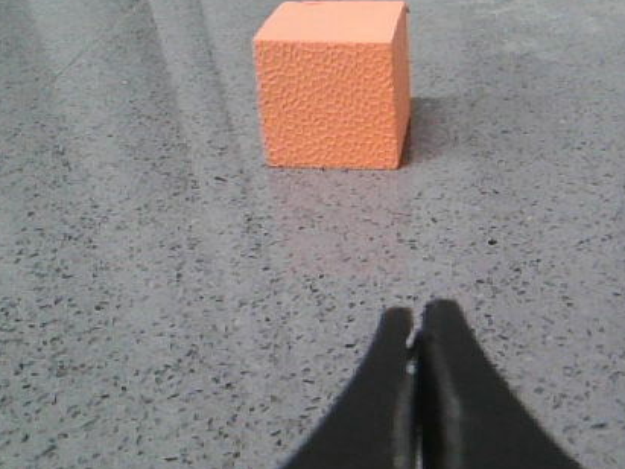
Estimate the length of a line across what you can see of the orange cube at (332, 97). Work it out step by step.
Real size ≈ 8.0 cm
Opposite edges: (332, 0), (332, 168)
Apparent size = 168 − 0 = 168 px
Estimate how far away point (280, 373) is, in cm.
22.3
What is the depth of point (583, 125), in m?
0.37
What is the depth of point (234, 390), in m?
0.22
